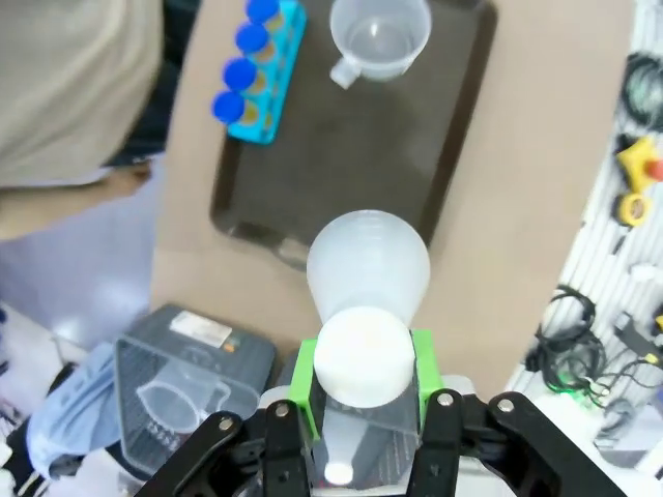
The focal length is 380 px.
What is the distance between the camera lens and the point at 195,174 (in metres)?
0.493

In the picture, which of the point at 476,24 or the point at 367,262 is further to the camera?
the point at 476,24

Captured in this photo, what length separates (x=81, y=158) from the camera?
0.470 meters

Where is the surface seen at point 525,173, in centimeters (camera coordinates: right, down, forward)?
(25.3, -10.8, 44.8)

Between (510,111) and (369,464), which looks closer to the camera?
(510,111)

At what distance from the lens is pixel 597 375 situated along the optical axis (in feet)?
2.034

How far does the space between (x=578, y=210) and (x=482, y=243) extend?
15.6cm

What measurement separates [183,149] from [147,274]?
4.311ft

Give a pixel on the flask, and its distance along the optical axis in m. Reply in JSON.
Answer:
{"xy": [368, 272], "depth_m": 0.182}

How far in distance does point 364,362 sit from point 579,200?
0.480 m

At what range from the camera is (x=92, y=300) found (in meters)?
1.694

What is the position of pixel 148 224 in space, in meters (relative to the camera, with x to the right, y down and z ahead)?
(-0.820, -0.133, 1.518)

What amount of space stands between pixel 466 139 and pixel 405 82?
0.346ft

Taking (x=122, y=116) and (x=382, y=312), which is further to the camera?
(x=122, y=116)

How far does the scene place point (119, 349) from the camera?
45.2cm

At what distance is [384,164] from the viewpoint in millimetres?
462

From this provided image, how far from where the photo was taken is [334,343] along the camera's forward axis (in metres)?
0.127

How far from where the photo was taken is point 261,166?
1.570ft
